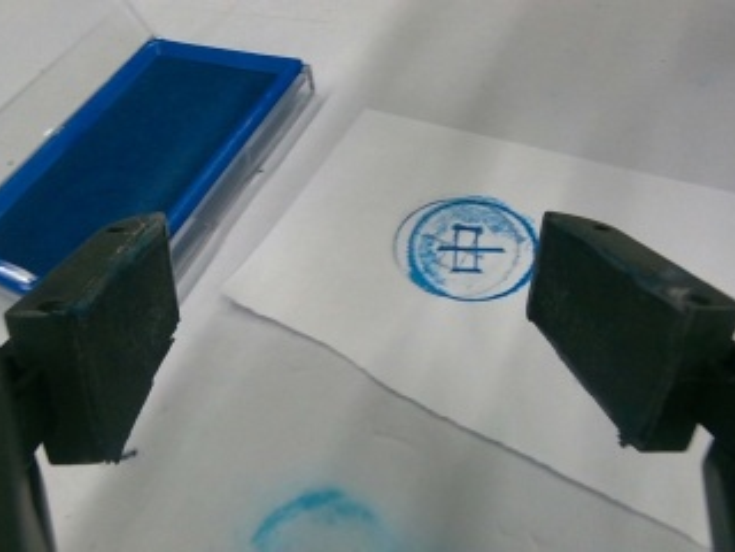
Between the imprint located at (465, 247) and the sheet located at (552, 380), the one that comes first in depth is the sheet.
Between point (265, 339) and point (79, 313), the one lying at greater depth is point (265, 339).
Between point (658, 65) and point (228, 28), the more distant from the lens is point (228, 28).
The distance of the sheet located at (552, 380) from the imprint located at (465, 247) is about 5 cm.
Measured from the camera, point (173, 456) is 14 cm away.
Along the camera's viewing axis, point (143, 484) is 13 cm out.
Between point (364, 83) and point (79, 313), the distance is 18 cm.
